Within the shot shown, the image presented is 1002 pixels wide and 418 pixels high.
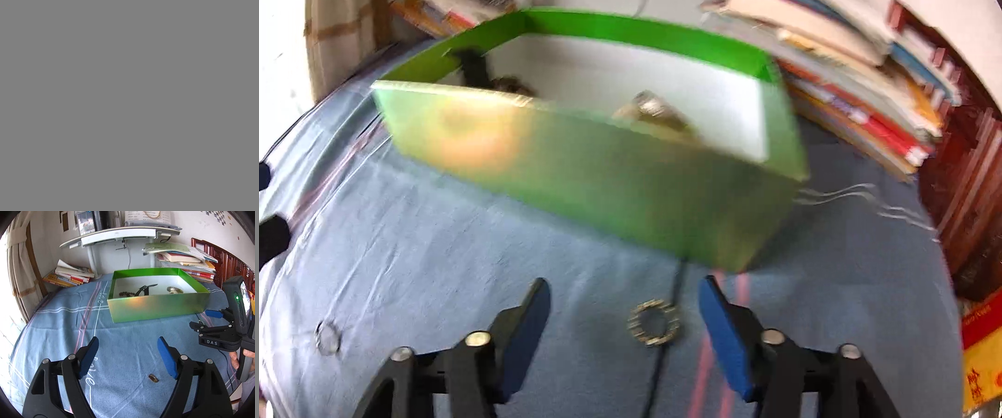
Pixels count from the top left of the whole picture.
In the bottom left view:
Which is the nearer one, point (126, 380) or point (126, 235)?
point (126, 380)

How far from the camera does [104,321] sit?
0.848 feet

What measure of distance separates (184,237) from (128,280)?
1.791 ft

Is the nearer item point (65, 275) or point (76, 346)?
point (76, 346)

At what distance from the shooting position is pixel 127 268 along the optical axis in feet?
1.934

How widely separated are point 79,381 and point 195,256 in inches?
19.85

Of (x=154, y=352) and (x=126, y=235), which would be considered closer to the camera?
(x=154, y=352)

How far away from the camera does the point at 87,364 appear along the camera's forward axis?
0.075 meters

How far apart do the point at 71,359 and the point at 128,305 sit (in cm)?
16.4

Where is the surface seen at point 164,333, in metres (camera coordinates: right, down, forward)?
(0.085, 0.049, 0.212)

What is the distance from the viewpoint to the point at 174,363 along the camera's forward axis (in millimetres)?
66

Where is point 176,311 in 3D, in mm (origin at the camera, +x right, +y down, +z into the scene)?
(125, -1, 232)

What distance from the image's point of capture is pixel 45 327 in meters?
0.258

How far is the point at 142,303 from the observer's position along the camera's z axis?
8.25 inches

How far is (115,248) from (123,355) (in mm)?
567

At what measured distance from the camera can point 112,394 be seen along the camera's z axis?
12.1cm
